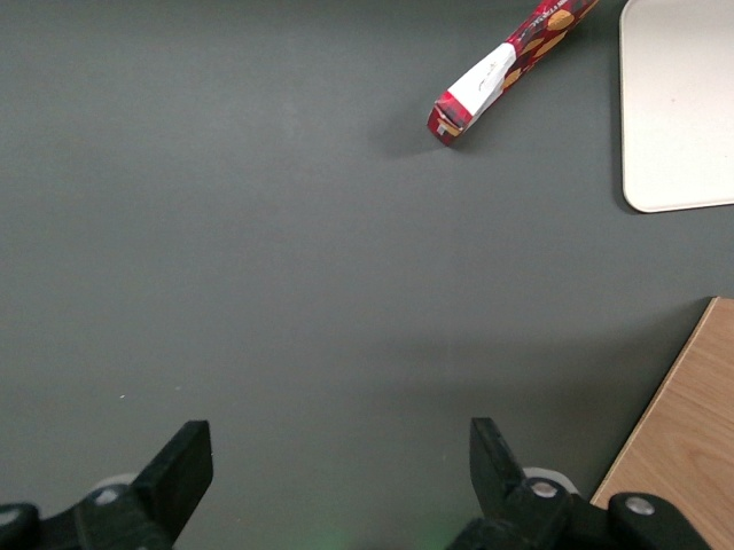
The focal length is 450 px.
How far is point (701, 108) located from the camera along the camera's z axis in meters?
0.554

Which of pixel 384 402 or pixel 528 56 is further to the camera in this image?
pixel 384 402

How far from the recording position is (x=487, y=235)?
23.16 inches

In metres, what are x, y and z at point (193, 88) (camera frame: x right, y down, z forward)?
(-0.228, -0.248, 0.570)

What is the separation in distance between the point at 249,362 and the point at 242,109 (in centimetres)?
34.1

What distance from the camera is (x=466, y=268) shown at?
59.6cm

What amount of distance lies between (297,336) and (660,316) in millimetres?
495

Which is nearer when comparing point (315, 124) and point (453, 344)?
point (315, 124)

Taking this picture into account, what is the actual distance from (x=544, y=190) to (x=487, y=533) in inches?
22.05

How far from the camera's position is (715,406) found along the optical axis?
52.9 cm

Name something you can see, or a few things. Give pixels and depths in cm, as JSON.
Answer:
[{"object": "tray", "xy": [682, 103], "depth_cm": 55.3}, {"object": "red cookie box", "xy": [505, 68], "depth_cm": 47.2}, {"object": "wooden drawer cabinet", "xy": [682, 448], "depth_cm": 54.2}]

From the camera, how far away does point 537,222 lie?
0.584 metres

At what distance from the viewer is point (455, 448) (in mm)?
636

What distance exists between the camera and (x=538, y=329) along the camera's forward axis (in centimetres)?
60.6

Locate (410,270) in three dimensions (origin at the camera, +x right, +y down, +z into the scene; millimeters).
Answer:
(53, -13, 598)

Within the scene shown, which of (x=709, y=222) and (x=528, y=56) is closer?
(x=528, y=56)

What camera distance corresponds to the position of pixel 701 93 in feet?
1.808

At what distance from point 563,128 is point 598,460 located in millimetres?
464
